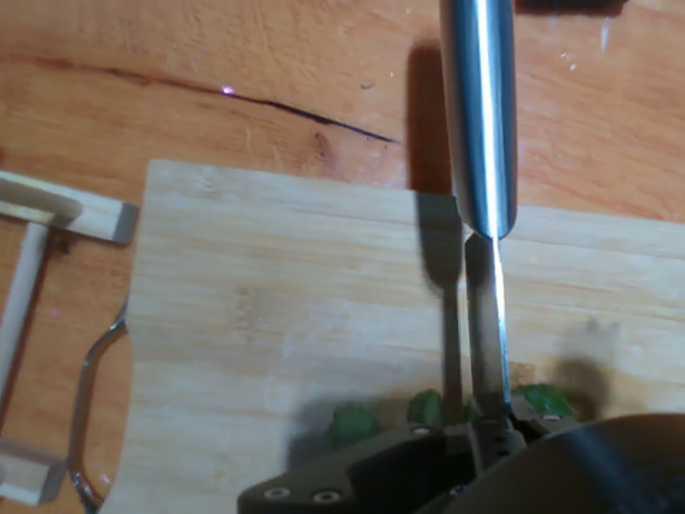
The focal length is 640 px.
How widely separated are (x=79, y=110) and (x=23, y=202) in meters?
0.079

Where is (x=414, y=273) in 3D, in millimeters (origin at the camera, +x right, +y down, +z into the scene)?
(33, 8, 296)

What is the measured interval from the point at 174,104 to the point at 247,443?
16.8 cm

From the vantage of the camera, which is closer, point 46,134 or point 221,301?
point 221,301

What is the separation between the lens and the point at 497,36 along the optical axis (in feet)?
0.614

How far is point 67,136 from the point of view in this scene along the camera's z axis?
0.332 metres

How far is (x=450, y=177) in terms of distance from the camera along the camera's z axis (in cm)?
31.5

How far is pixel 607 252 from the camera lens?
0.953 ft

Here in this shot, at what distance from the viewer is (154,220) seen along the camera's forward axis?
307mm

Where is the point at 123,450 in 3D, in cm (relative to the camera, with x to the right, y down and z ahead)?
(-9.9, 8.8, 30.2)

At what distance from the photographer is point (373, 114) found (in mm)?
321

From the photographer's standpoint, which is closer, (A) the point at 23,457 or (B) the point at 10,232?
(A) the point at 23,457

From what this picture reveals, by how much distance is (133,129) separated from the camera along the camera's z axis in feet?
1.083

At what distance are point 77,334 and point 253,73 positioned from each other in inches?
6.07

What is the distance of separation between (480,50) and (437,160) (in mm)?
130

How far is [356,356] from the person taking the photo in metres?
0.296

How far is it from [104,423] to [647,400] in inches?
10.02

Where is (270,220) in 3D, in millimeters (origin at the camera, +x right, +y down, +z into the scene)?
(-33, -17, 303)

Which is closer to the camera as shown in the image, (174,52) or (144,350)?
(144,350)

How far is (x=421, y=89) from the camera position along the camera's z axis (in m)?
0.320
